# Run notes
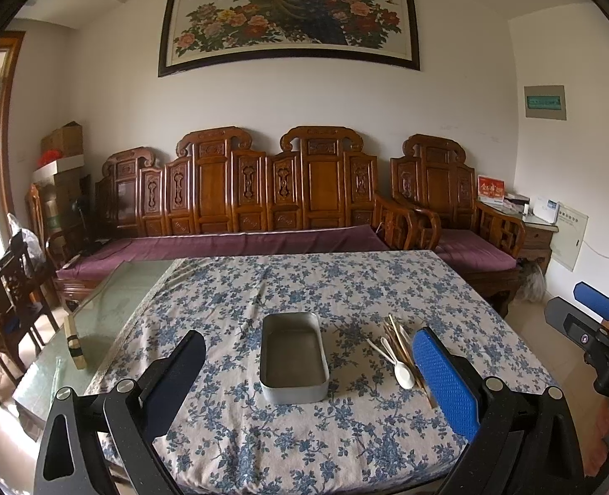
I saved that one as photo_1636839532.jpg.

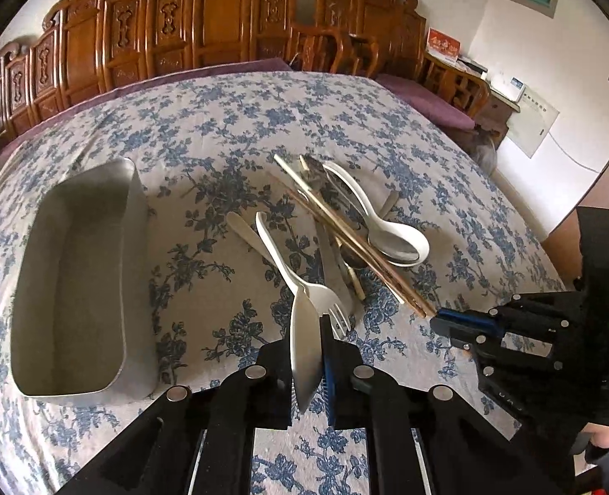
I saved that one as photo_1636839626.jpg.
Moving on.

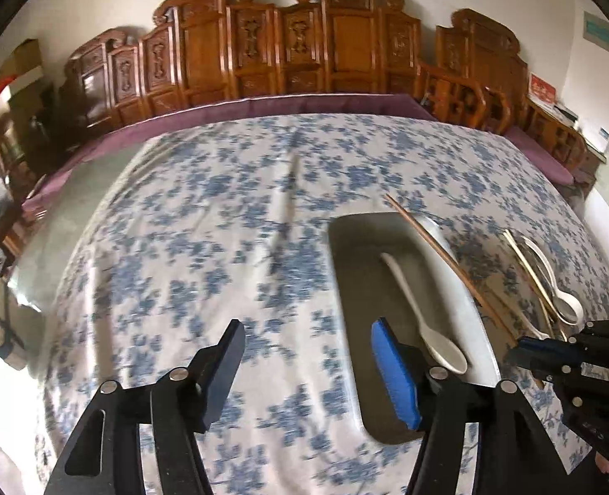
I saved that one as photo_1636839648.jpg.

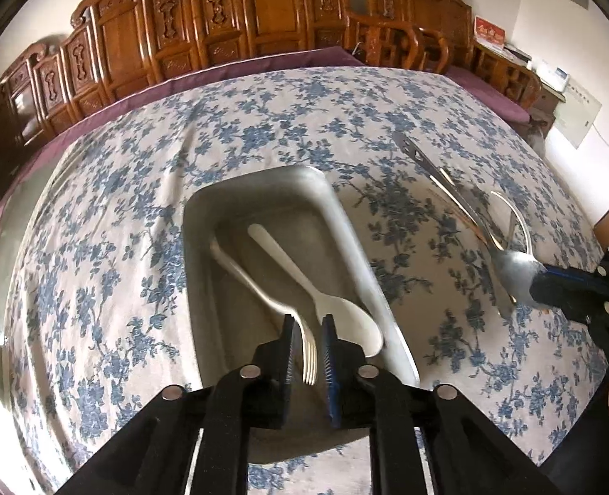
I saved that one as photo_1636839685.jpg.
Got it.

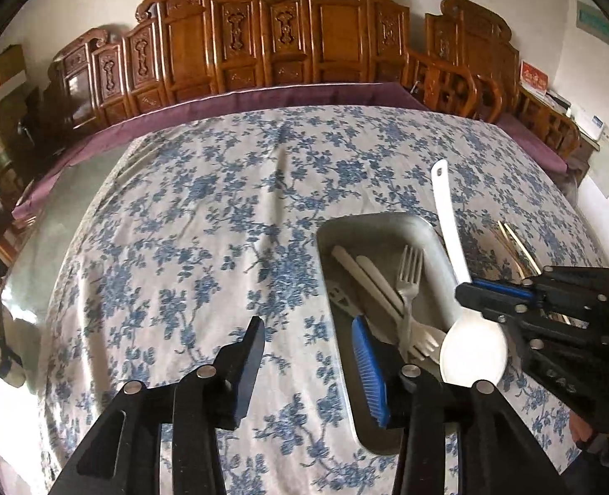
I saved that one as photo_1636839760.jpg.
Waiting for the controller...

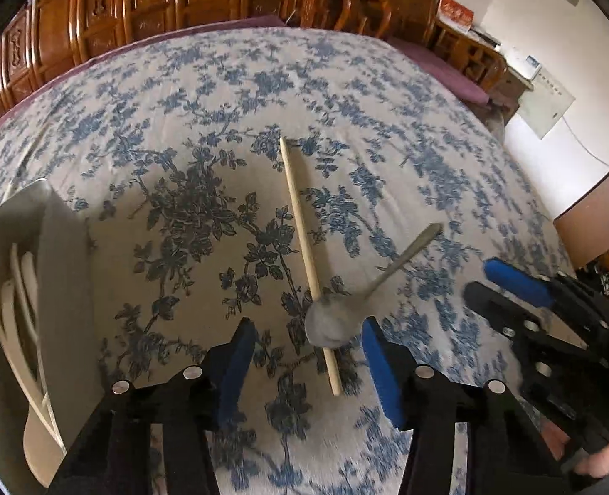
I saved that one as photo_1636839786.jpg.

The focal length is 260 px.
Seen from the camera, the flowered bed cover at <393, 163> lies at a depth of 9 inches.
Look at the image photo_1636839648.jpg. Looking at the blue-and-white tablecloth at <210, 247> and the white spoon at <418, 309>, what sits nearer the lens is the white spoon.
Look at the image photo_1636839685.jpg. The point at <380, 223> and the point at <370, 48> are 37 inches apart.
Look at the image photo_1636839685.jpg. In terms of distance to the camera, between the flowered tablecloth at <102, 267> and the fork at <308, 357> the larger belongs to the flowered tablecloth.
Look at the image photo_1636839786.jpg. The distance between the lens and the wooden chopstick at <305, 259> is 6 inches.
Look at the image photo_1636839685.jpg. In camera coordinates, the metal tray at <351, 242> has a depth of 7 inches.
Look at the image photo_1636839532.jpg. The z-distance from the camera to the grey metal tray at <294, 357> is 20 inches.
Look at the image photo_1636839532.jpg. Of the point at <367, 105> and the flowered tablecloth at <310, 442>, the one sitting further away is the point at <367, 105>.
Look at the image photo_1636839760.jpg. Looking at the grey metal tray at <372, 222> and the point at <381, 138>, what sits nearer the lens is the grey metal tray at <372, 222>.
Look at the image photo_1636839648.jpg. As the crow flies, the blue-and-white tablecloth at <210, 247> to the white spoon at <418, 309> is 10 inches.
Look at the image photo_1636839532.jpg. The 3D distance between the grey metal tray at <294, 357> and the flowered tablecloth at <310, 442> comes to 8 inches.
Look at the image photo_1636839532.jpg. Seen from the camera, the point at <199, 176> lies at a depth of 60 inches.
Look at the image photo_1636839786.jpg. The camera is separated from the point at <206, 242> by 6 inches.
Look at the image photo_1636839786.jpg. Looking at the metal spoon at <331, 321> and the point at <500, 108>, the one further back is the point at <500, 108>.
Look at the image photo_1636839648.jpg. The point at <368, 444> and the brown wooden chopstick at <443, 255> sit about 7 inches from each other.
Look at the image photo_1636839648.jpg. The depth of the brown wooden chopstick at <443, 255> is 9 inches.
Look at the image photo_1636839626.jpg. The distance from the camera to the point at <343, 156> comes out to 13 inches.
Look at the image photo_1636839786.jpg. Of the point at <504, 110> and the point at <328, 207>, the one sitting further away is the point at <504, 110>.
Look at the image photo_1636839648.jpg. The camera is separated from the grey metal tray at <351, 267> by 11 inches.
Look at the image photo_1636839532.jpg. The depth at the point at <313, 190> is 61 inches.
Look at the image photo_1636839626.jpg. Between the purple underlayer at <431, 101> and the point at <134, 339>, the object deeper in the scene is the purple underlayer at <431, 101>.
